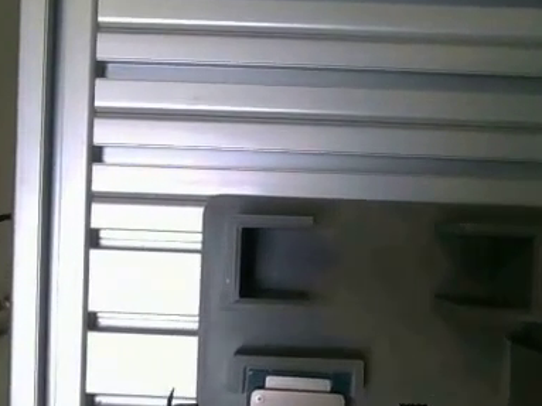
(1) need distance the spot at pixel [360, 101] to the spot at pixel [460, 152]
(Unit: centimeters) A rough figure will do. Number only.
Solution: 5
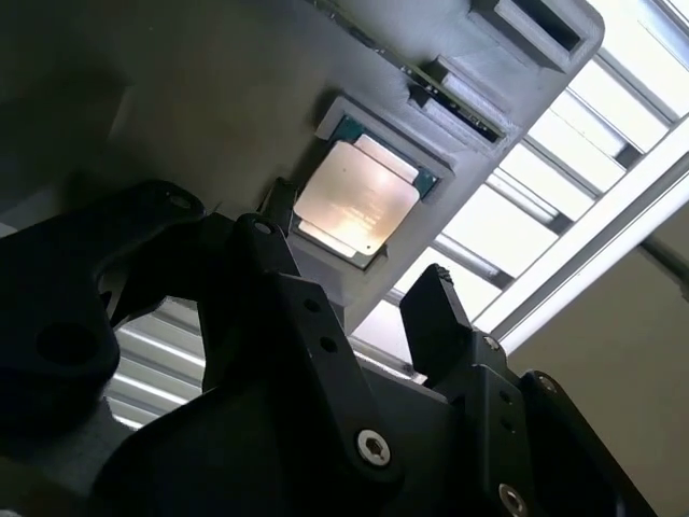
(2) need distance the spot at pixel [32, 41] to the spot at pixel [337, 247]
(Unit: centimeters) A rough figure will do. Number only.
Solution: 14
